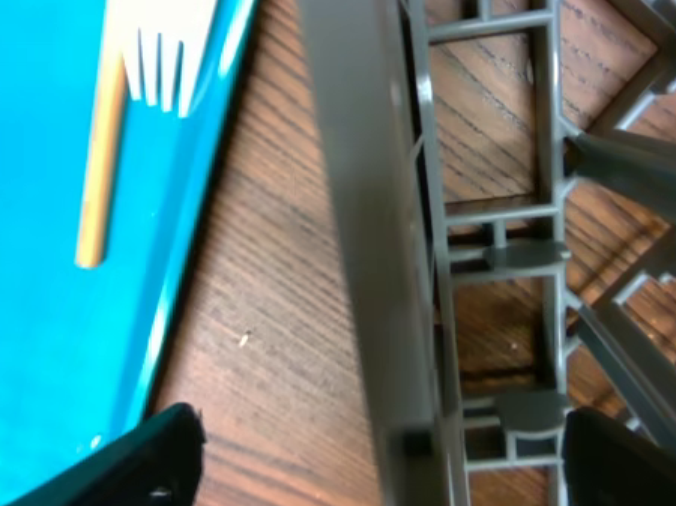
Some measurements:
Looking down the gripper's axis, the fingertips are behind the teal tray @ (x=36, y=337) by 8.2cm.
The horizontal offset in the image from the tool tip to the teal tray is 13.3cm left.
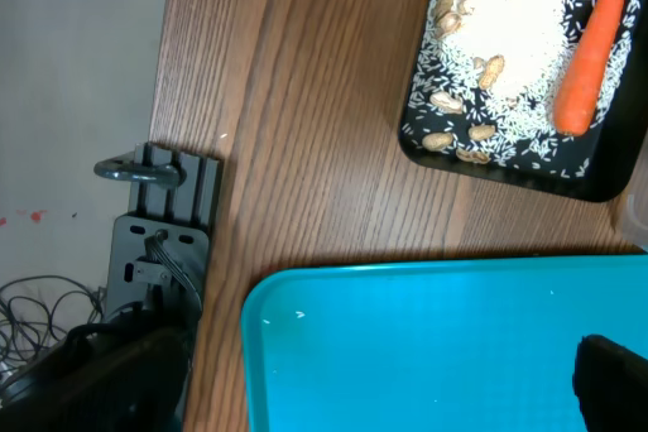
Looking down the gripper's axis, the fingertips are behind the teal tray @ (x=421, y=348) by 21.1cm.
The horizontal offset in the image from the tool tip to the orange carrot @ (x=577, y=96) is 14.9cm right.
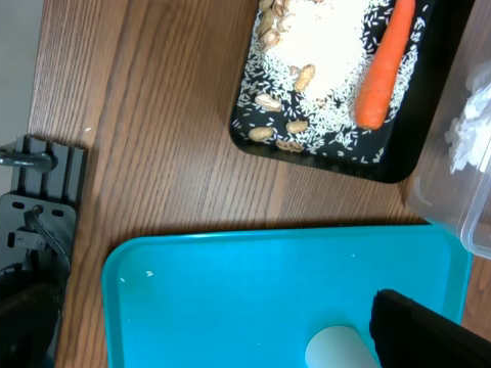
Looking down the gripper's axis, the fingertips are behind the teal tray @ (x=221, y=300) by 20.9cm.
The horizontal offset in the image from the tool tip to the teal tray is 0.7cm right.
